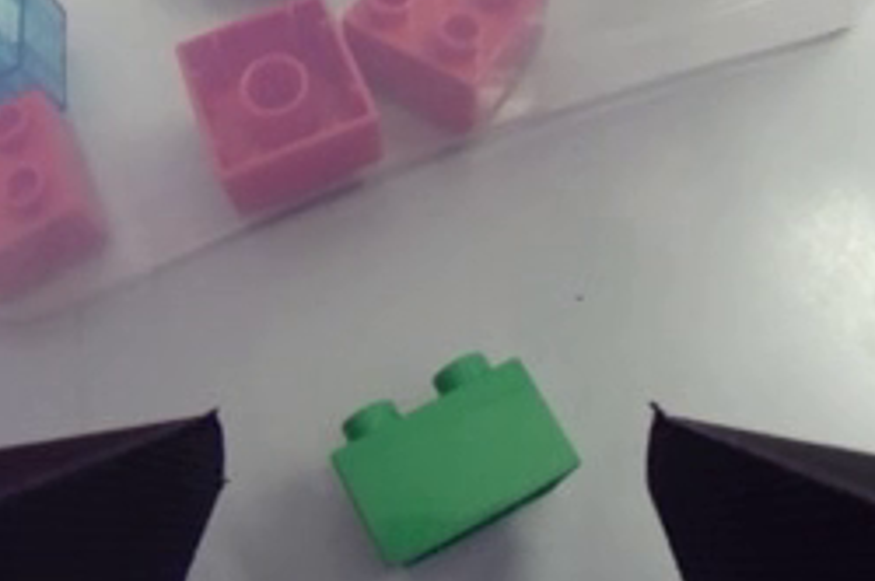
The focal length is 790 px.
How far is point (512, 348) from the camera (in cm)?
14.9
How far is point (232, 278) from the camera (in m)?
0.156
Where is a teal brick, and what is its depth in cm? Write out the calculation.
Pixel: (446, 463)
Opposite edges: (356, 503), (544, 402)
Span in pixels = sqrt((544 - 356)^2 + (503 - 402)^2) = 213 px
Actual span: about 3.1 cm
Depth = focal length * actual span / span in pixels = 790 * 3.1 / 213 = 11.5 cm
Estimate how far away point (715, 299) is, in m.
0.152
